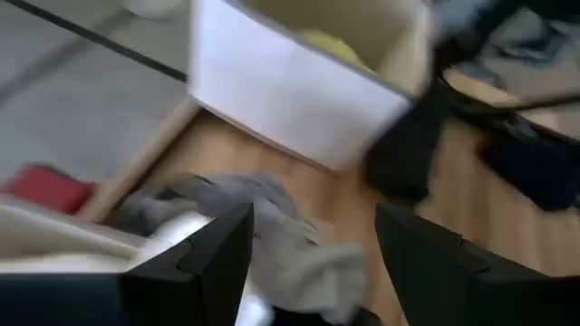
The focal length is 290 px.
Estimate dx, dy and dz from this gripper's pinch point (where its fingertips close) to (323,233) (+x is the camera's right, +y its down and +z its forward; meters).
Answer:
(0.036, 0.082, 0.330)

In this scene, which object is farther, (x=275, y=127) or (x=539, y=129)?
(x=539, y=129)

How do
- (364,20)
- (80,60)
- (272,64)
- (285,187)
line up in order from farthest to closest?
(80,60)
(364,20)
(285,187)
(272,64)

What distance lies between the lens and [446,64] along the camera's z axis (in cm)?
58.8

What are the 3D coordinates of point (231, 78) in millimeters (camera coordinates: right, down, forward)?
(-89, -129, 431)

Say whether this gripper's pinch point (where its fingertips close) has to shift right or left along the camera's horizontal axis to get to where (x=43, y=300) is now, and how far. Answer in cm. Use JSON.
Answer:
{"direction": "left", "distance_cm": 4.0}

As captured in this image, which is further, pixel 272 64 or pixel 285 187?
pixel 285 187

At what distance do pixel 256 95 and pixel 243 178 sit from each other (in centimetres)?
13.0

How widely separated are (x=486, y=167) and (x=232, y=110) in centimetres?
50.3

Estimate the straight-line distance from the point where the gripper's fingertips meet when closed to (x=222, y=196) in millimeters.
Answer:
272

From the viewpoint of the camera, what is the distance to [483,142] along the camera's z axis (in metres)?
0.620

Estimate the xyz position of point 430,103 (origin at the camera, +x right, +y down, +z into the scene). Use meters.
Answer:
(0.273, -0.123, 0.578)

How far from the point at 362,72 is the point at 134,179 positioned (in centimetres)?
34.0

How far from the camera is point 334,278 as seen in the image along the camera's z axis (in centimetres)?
34.0

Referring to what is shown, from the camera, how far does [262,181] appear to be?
41.2cm

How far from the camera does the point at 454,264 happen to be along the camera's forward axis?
0.064m

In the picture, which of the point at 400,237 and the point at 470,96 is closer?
the point at 400,237

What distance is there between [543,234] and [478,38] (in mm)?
369

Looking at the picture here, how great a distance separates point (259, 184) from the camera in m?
0.405

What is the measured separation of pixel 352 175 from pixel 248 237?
1.410 feet

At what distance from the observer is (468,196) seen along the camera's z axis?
1.740ft

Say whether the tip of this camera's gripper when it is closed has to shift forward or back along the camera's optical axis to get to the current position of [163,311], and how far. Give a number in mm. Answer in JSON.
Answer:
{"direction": "back", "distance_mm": 66}

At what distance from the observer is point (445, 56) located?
58.0 cm

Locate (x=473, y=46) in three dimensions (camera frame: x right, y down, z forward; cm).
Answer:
(33.5, -22.0, 53.6)

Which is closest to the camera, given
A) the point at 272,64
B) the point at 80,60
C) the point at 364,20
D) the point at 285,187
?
the point at 272,64

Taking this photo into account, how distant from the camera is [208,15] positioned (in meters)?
0.362

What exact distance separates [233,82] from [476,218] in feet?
1.530
